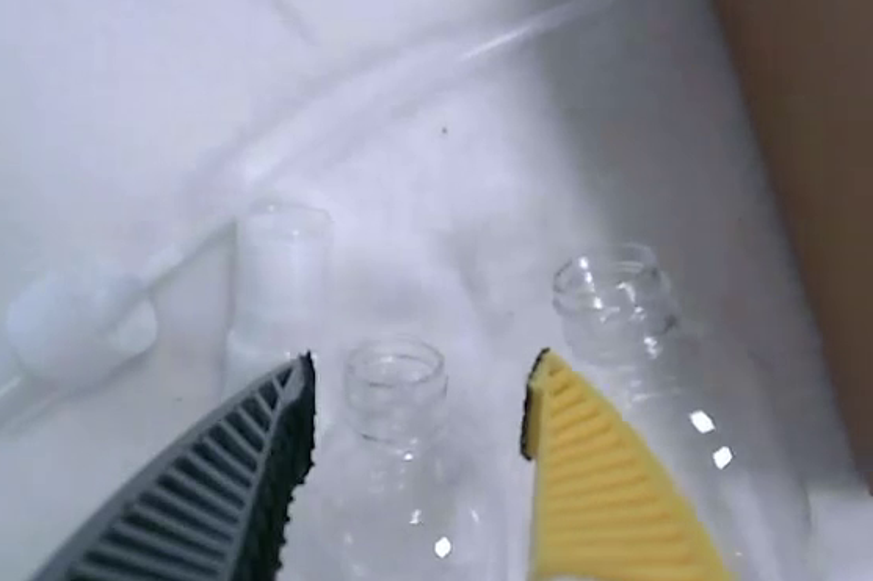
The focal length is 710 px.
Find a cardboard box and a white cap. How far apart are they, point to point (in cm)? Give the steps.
Cardboard box: at (795, 83), depth: about 11.7 cm
White cap: at (281, 248), depth: about 14.5 cm
Difference across the image: about 9.2 cm
Depth difference = 14.5 - 11.7 = 2.8 cm
Straight-line distance = sqrt(difference across the image^2 + depth difference^2) = sqrt(9.2^2 + 2.8^2) = 9.6 cm
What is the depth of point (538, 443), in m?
0.107
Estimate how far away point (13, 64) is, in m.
0.134
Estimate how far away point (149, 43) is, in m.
0.132
